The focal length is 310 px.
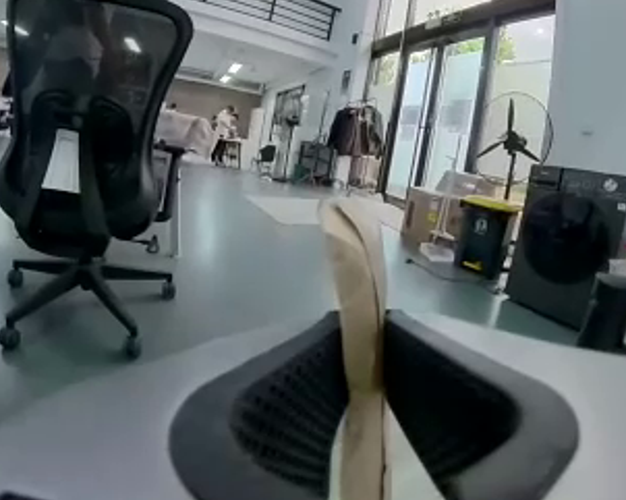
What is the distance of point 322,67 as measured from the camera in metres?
5.344

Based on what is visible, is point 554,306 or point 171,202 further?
point 554,306

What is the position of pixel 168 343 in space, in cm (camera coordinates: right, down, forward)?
(-46.1, 31.2, 101.1)

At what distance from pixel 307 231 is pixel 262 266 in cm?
85.3

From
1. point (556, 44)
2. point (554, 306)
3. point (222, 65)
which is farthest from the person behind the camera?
point (222, 65)

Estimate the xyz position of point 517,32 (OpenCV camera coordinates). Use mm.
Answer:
(2083, -2141, 2256)

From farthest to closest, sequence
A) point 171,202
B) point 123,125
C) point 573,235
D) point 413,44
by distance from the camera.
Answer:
point 413,44 → point 573,235 → point 171,202 → point 123,125

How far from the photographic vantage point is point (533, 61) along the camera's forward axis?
2.182 metres

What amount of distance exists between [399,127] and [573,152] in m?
2.577

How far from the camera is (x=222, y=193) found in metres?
3.388

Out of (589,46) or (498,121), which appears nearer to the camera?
(589,46)

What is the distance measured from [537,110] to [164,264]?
2993 millimetres

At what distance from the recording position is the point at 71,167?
0.682 m

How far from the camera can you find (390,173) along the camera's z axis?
4.252m

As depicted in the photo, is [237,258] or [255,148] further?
[255,148]

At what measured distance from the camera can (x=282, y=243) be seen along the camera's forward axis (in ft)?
7.066

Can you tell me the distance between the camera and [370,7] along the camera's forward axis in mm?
4046

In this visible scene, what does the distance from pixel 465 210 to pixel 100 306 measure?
2.151m

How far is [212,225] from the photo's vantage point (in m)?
2.274

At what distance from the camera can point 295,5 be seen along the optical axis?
4.580 m

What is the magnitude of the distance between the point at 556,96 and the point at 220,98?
21.368 feet

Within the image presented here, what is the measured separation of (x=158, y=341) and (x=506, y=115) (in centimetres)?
324.0

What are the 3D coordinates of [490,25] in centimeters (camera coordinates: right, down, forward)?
(189.1, -233.3, 244.1)
